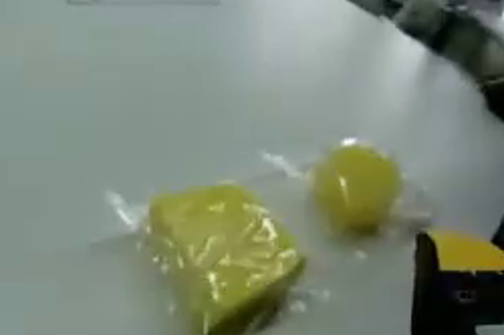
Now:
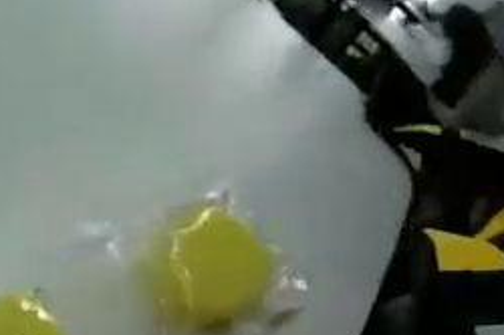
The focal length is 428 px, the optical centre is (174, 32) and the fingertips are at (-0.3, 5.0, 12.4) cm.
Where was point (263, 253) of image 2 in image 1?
[391, 169]
